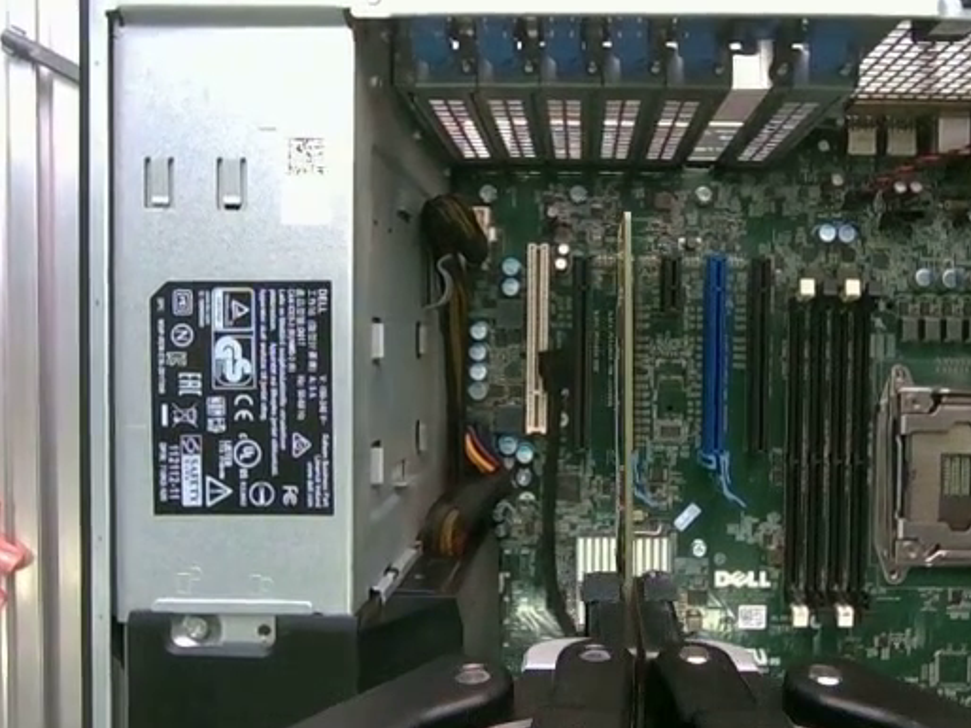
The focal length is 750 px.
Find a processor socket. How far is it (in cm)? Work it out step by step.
Position in the image: (956, 449)
Edges: (956, 390), (956, 566)
Span in the image = 566 - 390 = 176 px
True span ≈ 8.2 cm
Distance from the camera = focal length · true span / span in the image = 750 · 8.2 / 176 = 34.9 cm
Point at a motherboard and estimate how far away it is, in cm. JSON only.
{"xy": [826, 420], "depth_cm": 34.7}
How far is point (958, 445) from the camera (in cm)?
34.6
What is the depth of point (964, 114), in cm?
31.7
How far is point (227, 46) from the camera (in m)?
0.20
